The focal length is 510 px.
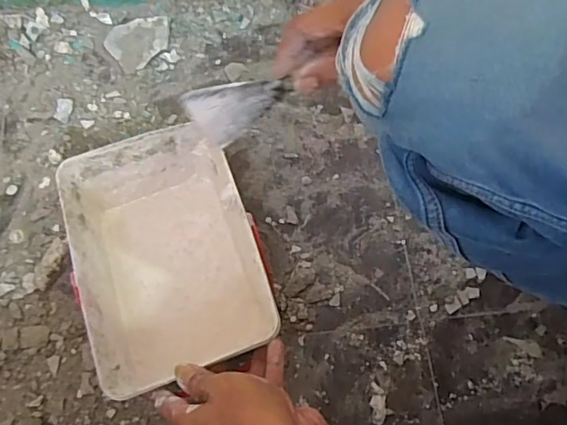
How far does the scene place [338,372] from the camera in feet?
1.883

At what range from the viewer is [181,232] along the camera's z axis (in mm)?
608

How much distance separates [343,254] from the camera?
0.625 m

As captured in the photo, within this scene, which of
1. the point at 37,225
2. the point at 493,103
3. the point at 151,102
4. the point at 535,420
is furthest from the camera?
the point at 151,102

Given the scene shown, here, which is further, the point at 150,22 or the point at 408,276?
the point at 150,22

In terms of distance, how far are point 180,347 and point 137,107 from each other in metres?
0.330

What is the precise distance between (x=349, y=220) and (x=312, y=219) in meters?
0.047

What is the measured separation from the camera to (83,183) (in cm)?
54.6

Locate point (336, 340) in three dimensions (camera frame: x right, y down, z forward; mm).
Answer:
(60, 146, 588)

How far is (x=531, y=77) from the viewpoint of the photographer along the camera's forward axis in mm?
239

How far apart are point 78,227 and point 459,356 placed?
43.6 centimetres

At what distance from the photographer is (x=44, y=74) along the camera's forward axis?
0.700 metres

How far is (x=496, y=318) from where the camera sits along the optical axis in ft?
1.972

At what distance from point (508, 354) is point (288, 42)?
42.4cm

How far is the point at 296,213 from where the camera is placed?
0.644m

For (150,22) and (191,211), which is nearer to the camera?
(191,211)

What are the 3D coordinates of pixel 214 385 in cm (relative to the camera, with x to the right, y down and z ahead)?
(-5.2, 13.1, 38.8)

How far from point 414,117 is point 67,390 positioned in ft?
1.583

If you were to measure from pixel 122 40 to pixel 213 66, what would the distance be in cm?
13.0

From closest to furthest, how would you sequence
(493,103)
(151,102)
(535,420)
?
1. (493,103)
2. (535,420)
3. (151,102)

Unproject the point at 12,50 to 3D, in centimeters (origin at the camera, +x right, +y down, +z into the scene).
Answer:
(-37.6, -22.5, 71.3)

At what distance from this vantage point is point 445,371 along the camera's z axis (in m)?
0.579

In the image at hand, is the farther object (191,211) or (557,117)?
(191,211)
